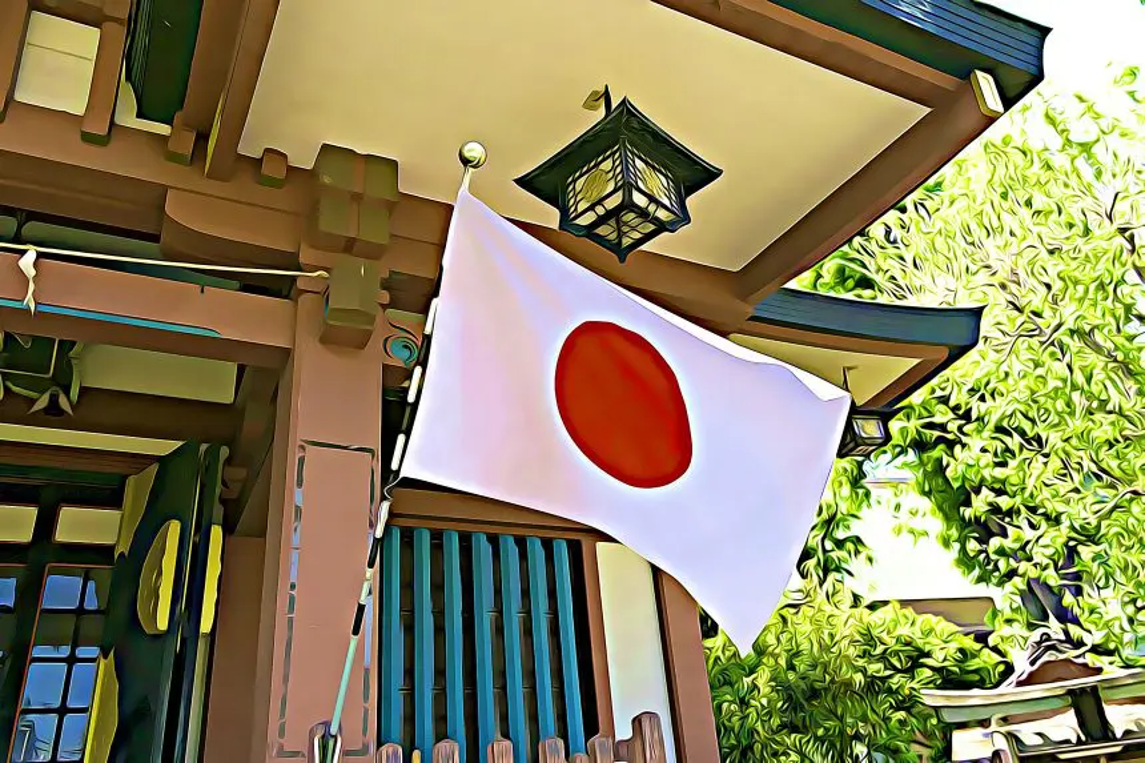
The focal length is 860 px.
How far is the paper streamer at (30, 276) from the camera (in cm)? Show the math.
Endpoints: (32, 247), (30, 312)
True size ~ 22.7 cm
Apparent size = sqrt((32 - 30)**2 + (312 - 247)**2) = 65 px
Distance = focal length * true size / apparent size = 860 * 22.7 / 65 = 300.3 cm
